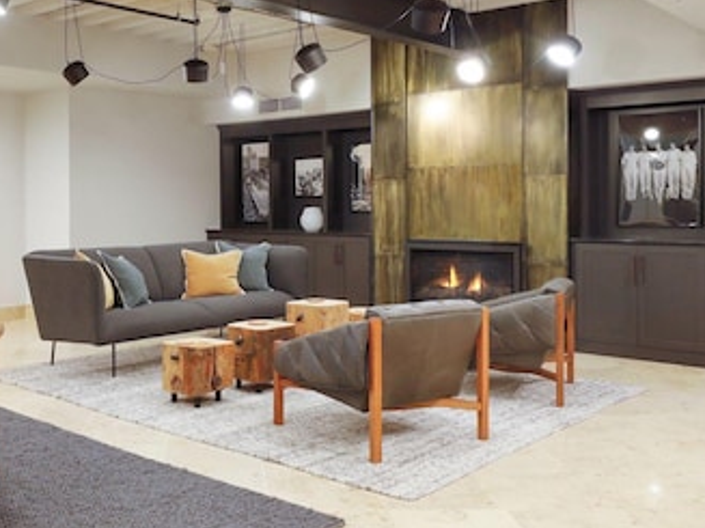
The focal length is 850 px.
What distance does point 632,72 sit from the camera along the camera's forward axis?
701cm

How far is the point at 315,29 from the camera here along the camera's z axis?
8.41 meters

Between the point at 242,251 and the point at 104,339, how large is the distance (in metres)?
1.80

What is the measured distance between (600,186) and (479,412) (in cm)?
369

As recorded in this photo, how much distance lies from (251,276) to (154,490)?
3.63 meters

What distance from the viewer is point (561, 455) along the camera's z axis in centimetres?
442

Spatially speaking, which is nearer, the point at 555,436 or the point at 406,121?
the point at 555,436

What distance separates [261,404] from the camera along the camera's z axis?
516 cm

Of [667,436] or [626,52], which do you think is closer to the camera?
[667,436]

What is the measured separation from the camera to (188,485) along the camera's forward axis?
3.68 metres

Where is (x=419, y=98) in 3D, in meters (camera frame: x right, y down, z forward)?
(0.61, -1.56, 8.06)

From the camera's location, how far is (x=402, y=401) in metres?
4.30

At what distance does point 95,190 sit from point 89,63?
4.60ft

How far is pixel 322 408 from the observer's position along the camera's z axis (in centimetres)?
506

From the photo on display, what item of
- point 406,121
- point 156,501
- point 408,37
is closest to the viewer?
point 156,501

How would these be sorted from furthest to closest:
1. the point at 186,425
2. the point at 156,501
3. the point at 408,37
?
the point at 408,37, the point at 186,425, the point at 156,501

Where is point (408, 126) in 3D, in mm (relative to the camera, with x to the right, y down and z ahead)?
(510, -1308, 8142)

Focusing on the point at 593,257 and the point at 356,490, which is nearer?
the point at 356,490

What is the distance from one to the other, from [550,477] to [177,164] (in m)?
6.42

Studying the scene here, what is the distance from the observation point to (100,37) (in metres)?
7.84

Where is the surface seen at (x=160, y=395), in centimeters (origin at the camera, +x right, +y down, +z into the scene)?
(-121, 83, 530)

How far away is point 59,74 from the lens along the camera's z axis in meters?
7.51

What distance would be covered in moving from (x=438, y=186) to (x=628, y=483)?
14.1ft
